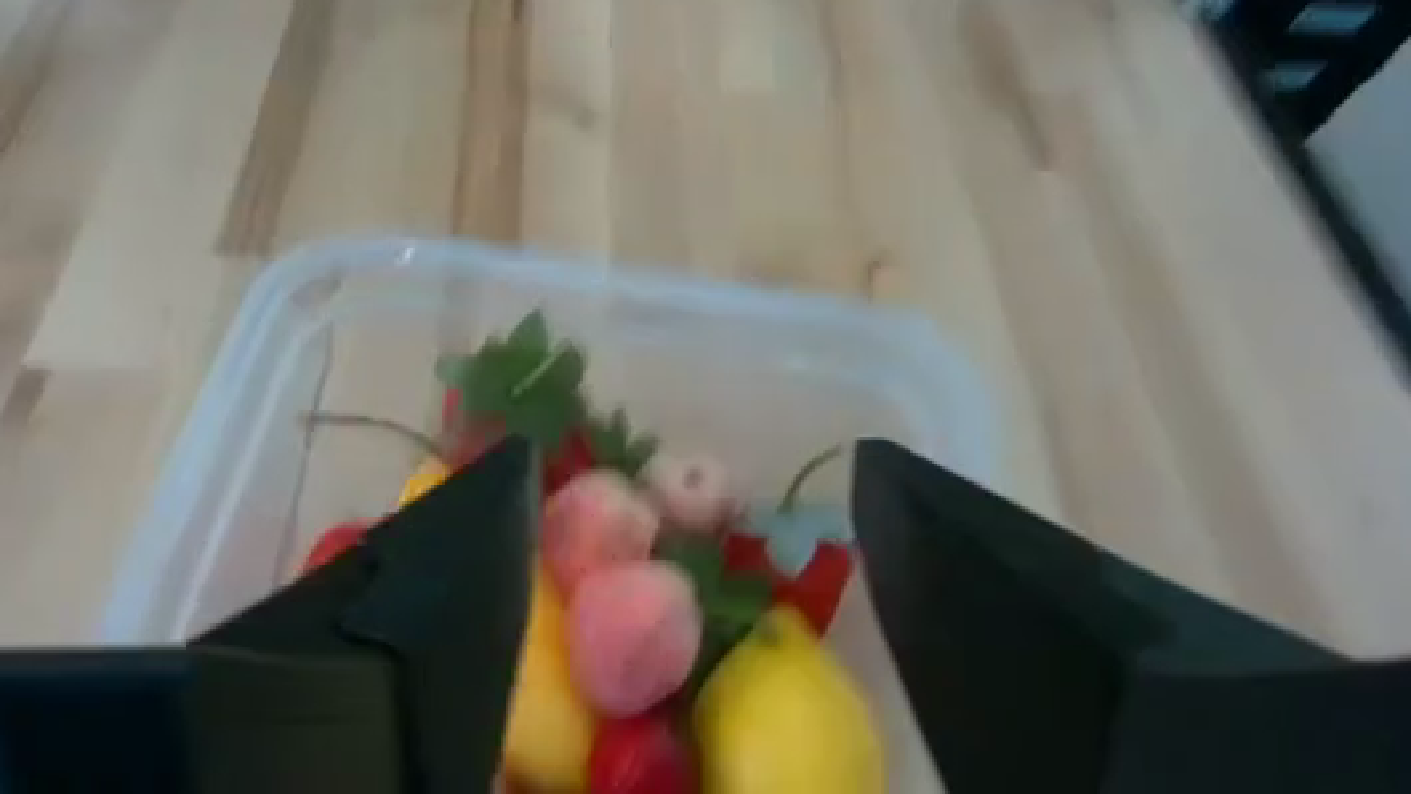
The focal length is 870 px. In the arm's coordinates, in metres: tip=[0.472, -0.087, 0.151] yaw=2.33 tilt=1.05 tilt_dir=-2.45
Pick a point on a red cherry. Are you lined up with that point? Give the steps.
Red cherry: pixel (640, 758)
Going straight down, the gripper lands at: (624, 689)
Error right in the image ≈ 0.004 m
Error up in the image ≈ -0.013 m
Image right, in the arm's axes = (cos(yaw), sin(yaw)) = (cos(2.33), sin(2.33)) = (-0.688, 0.725)
Image up, in the arm's axes = (-sin(yaw), cos(yaw)) = (-0.725, -0.688)
Move = error right × image right + error up × image up = 0.004 × (-0.688, 0.725) + (-0.013) × (-0.725, -0.688) = (0.007, 0.012) m
Goal = tip + move = (0.472, -0.087) + (0.007, 0.012) = (0.479, -0.075) m
Distance to move = √(0.007² + 0.012²) = 0.014 m
Lined up (within 0.02 m)? 0.014 < 0.02, so yes
